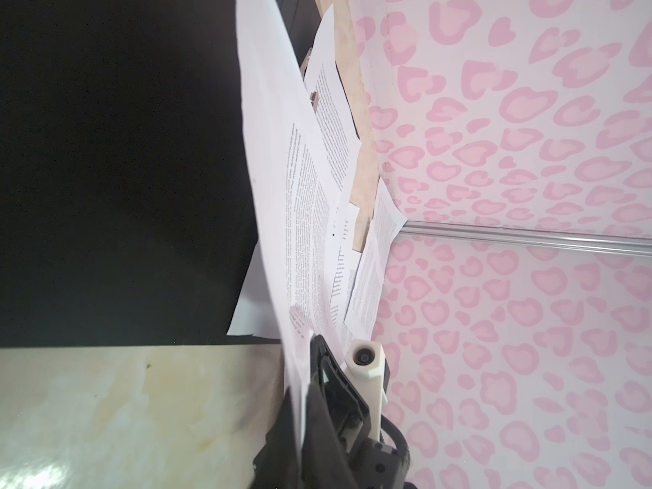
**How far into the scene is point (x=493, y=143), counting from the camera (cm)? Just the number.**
56.2

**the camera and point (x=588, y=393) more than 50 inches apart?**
No

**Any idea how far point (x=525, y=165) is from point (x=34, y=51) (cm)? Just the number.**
72.1

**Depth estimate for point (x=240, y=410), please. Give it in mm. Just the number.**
224

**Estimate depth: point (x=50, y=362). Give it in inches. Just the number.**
3.9

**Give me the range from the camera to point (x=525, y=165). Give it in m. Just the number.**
0.596

